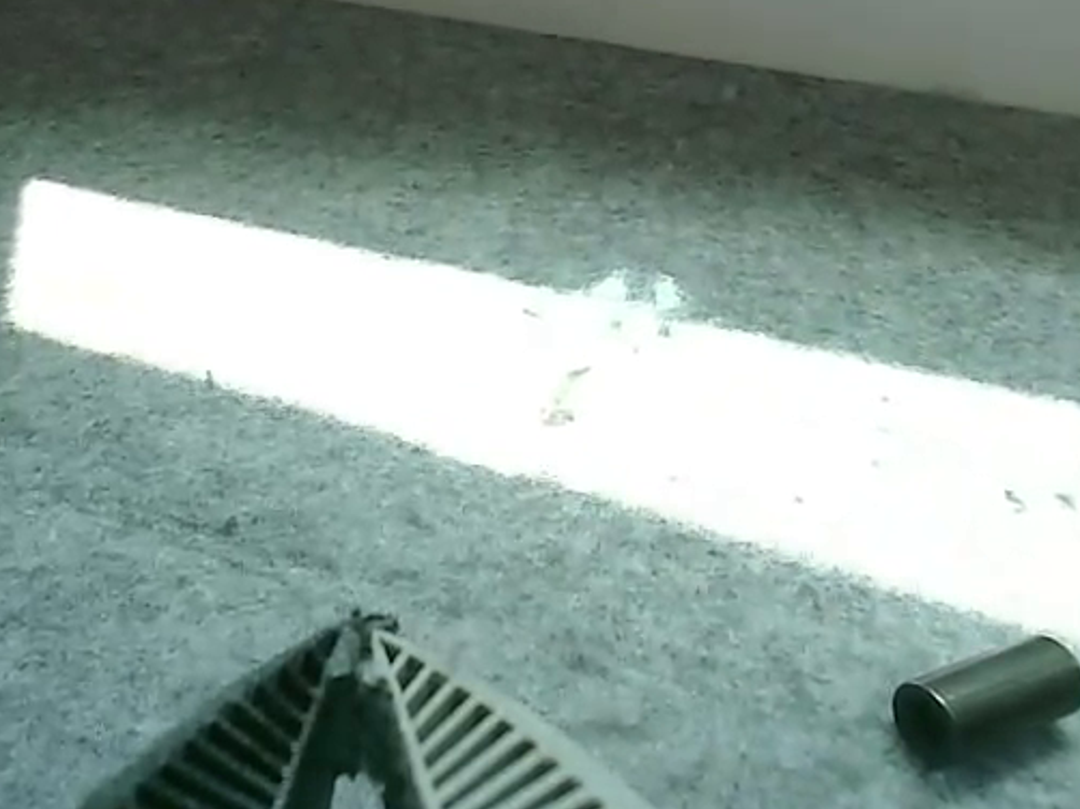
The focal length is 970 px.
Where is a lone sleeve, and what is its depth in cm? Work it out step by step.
Pixel: (992, 696)
Endpoints: (977, 657), (1001, 733)
Size in pixels = √((1001 − 977)² + (733 − 657)²) = 80 px
Physical size ≈ 1.6 cm
Depth = focal length × physical size / size in pixels = 970 × 1.6 / 80 = 19.4 cm
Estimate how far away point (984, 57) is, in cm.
37.7
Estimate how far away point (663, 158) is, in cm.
36.0
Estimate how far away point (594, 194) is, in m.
0.345
